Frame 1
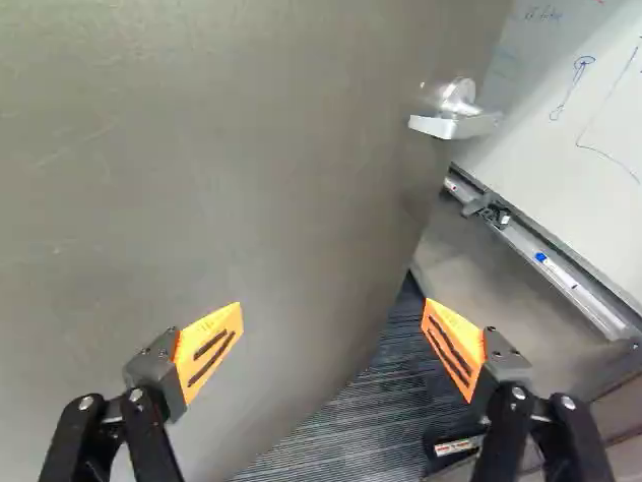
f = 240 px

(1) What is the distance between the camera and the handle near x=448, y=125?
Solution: about 298 mm
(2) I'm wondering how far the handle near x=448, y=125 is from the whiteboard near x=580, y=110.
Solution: about 554 mm
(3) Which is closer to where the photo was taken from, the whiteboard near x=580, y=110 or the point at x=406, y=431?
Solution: the whiteboard near x=580, y=110
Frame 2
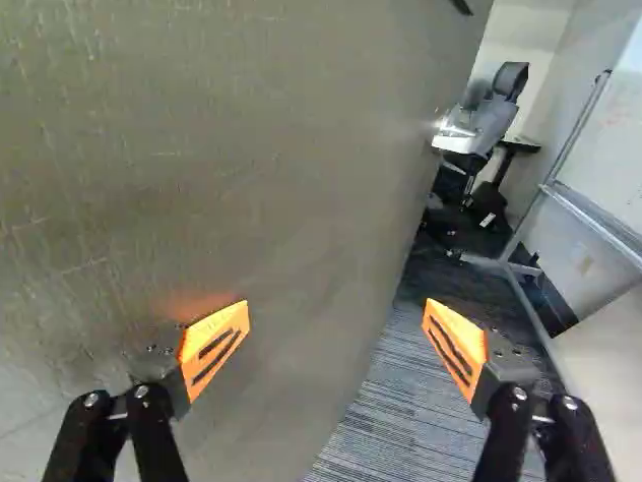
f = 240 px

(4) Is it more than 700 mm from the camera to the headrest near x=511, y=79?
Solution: yes
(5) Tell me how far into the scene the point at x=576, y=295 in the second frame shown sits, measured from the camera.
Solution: about 1286 mm
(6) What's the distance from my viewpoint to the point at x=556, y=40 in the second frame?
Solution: about 1978 mm
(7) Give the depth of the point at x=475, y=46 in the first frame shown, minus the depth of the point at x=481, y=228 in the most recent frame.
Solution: -1956 mm
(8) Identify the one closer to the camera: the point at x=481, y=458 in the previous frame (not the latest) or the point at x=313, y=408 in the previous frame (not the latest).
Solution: the point at x=481, y=458 in the previous frame (not the latest)
